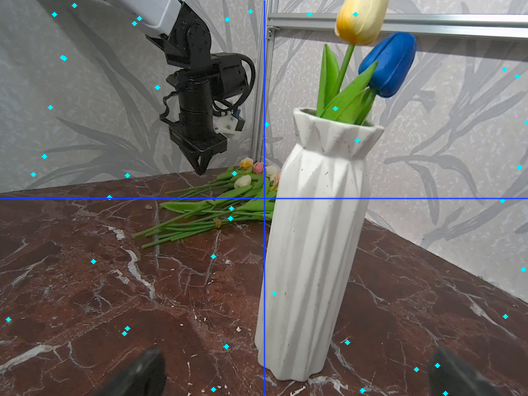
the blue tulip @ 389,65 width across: 3.0 centimeters.
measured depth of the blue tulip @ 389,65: 19.3 centimeters.
